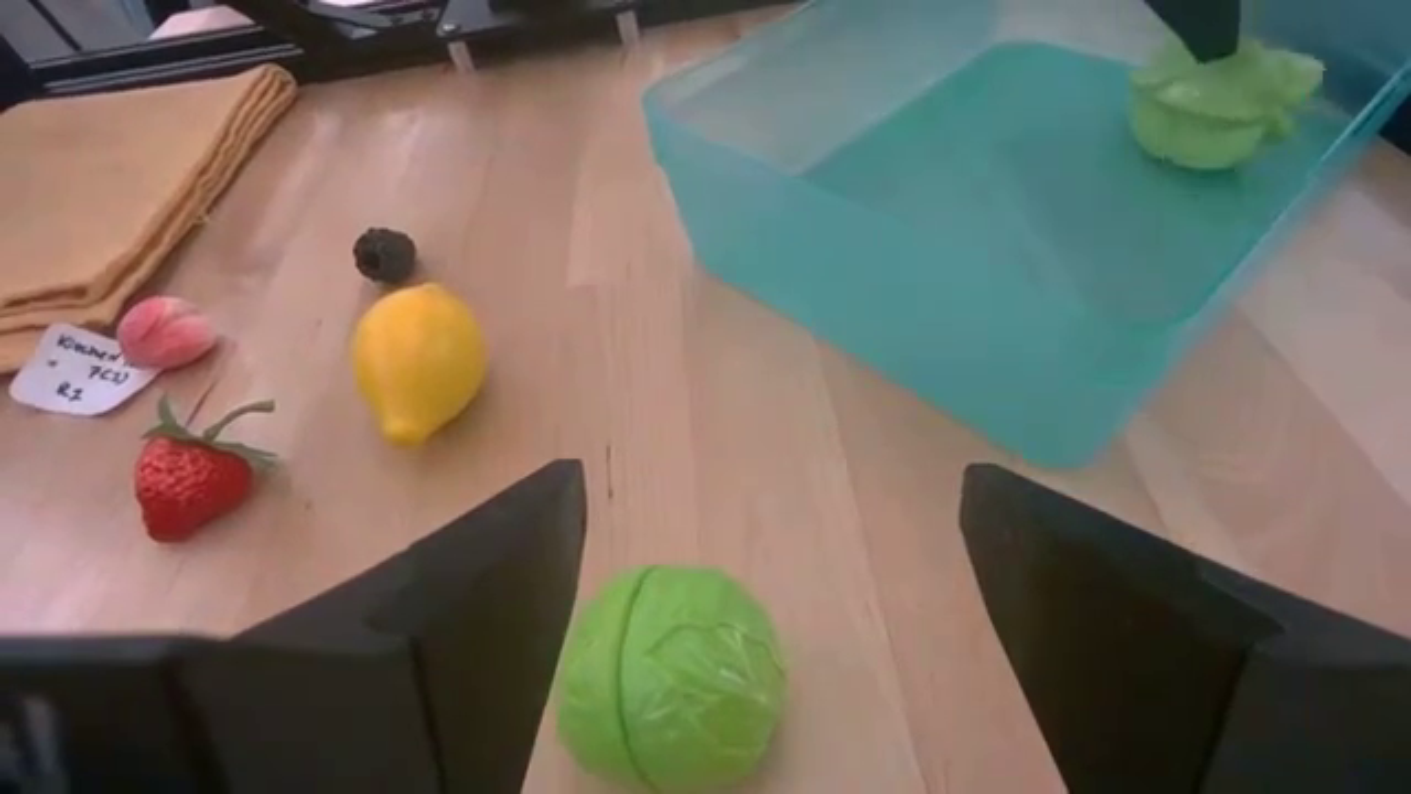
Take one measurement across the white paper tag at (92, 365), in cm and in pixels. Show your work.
Physical size ≈ 3.5 cm
Opposite edges: (61, 413), (111, 337)
Size in the image = √((111 - 61)² + (413 - 337)²) = 91 px
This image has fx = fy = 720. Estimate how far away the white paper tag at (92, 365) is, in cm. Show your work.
Distance from the camera = focal length · physical size / size in the image = 720 · 3.5 / 91 = 27.7 cm
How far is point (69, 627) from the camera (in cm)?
22.0
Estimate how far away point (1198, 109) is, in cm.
26.6
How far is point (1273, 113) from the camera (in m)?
0.262
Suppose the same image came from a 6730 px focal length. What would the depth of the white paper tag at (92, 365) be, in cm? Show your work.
Distance from the camera = focal length · physical size / size in the image = 6730 · 3.5 / 91 = 258.8 cm
